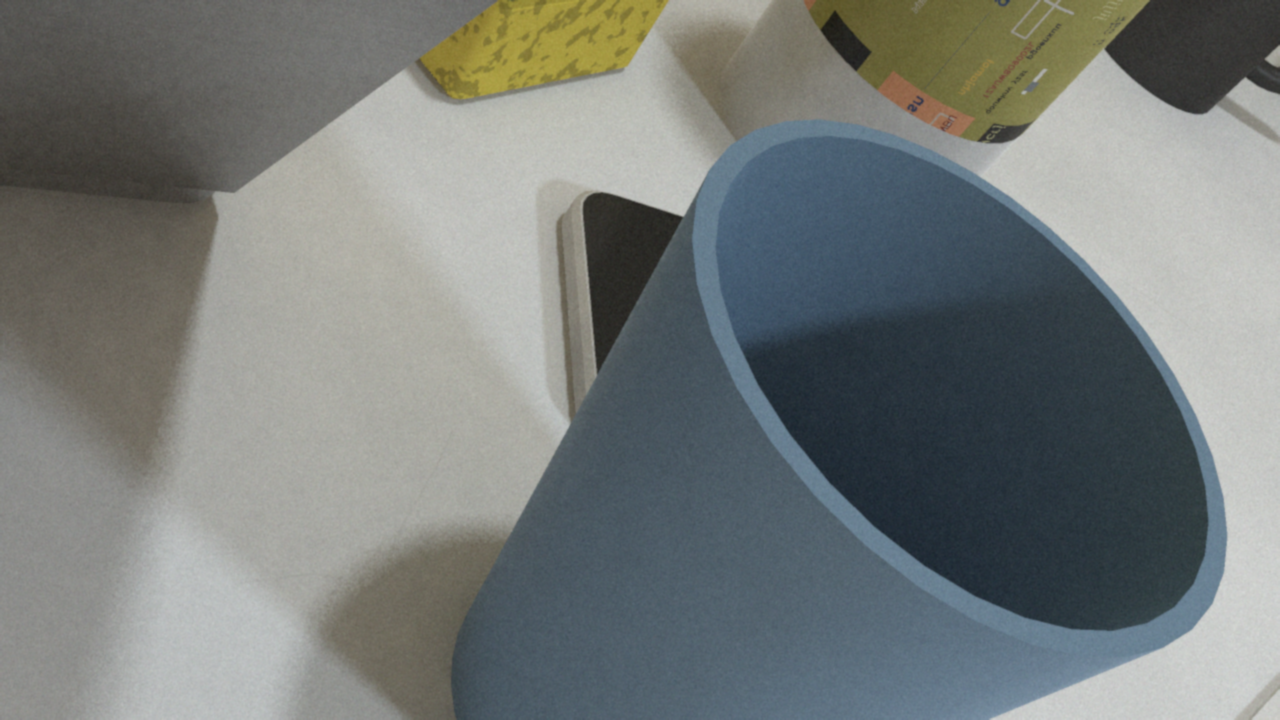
[request] Is the cup @ (905, 414) in front of pixel (1219, 112), as seen from the camera?
[reply] Yes
[request] Is pixel (247, 309) or is pixel (822, 152) the farther one from the camera?
[reply] Pixel (247, 309)
[request] How far apart are pixel (1277, 54) and the cup @ (905, 414) in real space, point to point?
[reply] 525 millimetres
[request] What distance is there between pixel (247, 309) and pixel (822, 324)?
[reply] 107 millimetres
[request] the depth at pixel (1277, 54)?
[reply] 629 millimetres
